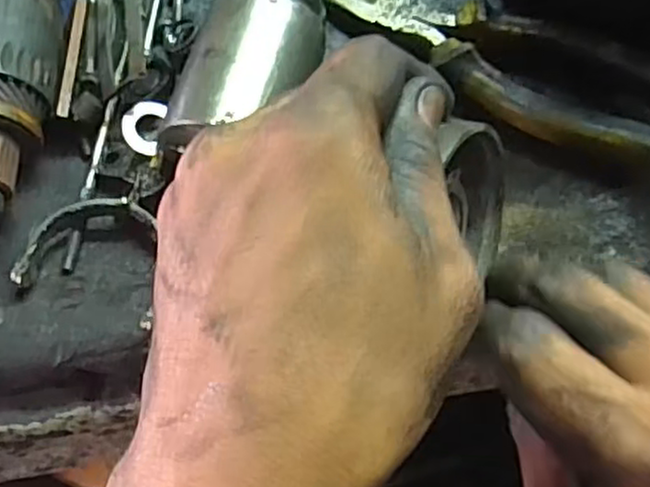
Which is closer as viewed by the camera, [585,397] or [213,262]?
[213,262]

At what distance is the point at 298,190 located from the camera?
5.97 inches

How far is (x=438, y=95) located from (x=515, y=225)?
10.9 centimetres

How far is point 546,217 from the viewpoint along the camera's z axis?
0.973 feet

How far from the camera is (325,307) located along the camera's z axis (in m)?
0.150

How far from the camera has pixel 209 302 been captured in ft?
0.508

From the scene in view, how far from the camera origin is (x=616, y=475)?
0.561 feet

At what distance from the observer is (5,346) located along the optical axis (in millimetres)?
285

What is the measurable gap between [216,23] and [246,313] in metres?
0.175

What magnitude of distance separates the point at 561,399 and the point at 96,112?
230 mm

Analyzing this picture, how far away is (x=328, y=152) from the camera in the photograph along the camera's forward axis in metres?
0.154

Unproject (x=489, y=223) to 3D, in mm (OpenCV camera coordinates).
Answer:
(62, -8, 275)

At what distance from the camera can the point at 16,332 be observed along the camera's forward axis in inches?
11.31

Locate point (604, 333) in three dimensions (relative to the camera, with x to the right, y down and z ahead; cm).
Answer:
(7.3, 2.3, 19.3)

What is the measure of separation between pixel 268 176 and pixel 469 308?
0.056 meters

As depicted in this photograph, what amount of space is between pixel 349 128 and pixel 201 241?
4.2cm

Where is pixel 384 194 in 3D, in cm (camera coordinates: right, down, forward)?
(1.3, -1.1, 15.9)

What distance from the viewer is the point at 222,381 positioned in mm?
150
